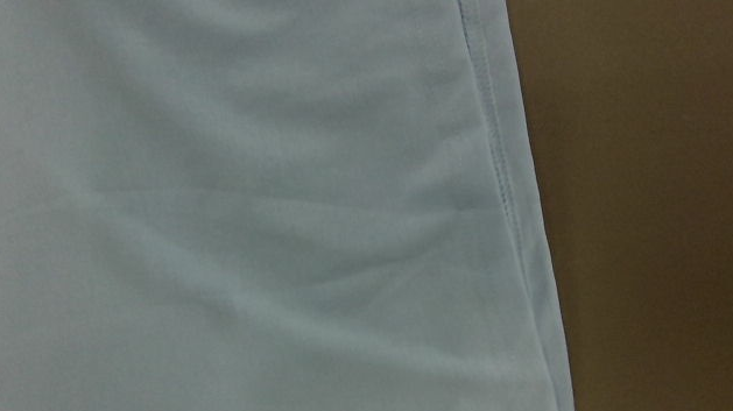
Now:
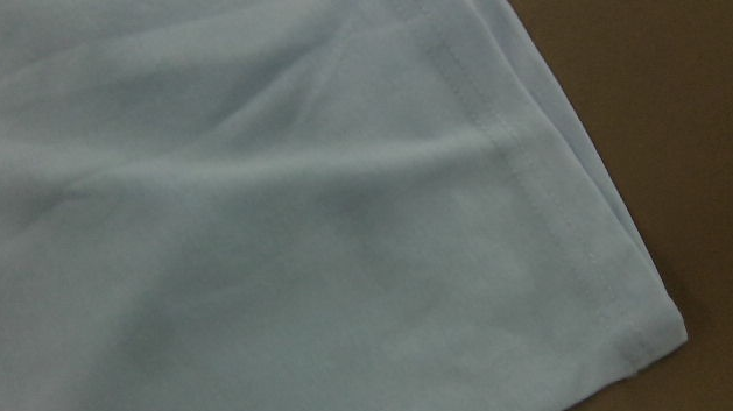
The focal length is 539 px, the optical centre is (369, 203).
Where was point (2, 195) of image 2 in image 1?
[150, 276]
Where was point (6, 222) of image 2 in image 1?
[146, 296]
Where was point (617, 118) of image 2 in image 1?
[596, 392]
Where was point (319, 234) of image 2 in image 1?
[356, 390]
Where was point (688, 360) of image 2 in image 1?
out of view
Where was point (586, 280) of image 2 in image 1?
out of view
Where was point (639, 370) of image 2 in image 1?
out of view
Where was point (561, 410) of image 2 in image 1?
out of view
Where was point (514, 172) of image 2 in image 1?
[507, 401]
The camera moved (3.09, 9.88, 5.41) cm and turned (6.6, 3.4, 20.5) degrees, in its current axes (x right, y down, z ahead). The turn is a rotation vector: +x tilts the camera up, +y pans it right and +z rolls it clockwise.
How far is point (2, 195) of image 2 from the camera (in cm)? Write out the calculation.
Match in image 1: (150, 276)
Lens distortion: small
With the camera's turn undone = (150, 276) rotated by (-6.6, -3.4, -20.5) degrees = (158, 425)
Disparity in y = 425 - 195 = 230 px
Pixels from centre = 425 - 203 = 222 px
Depth = (focal length · move down - pixels from centre · move ahead) / disparity = (539 · 9.88 - 222 · 5.41) / 230 = (5325.32 - 1201.02) / 230 = 4124.3 / 230 = 17.9 cm
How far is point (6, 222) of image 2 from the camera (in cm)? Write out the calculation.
Match in image 1: (146, 296)
Lens distortion: small
With the camera's turn undone = (146, 296) rotated by (-6.6, -3.4, -20.5) degrees = (161, 447)
Disparity in y = 447 - 222 = 225 px
Pixels from centre = 447 - 203 = 244 px
Depth = (focal length · move down - pixels from centre · move ahead) / disparity = (539 · 9.88 - 244 · 5.41) / 225 = (5325.32 - 1320.04) / 225 = 4005.28 / 225 = 17.8 cm
